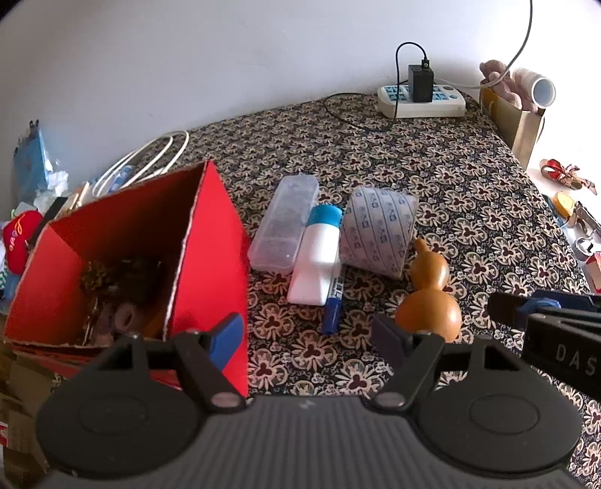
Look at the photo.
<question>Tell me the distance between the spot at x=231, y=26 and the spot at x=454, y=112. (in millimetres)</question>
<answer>About 470mm.</answer>
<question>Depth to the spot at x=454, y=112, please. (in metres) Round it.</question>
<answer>Roughly 0.42m.</answer>
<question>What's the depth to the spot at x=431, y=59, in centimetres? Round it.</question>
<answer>It's 46cm away.</answer>
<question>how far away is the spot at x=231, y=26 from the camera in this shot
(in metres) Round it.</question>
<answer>Estimated at 0.42m.</answer>
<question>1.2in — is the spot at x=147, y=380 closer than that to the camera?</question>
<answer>no</answer>
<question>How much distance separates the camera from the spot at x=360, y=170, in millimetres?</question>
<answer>384mm from the camera.</answer>
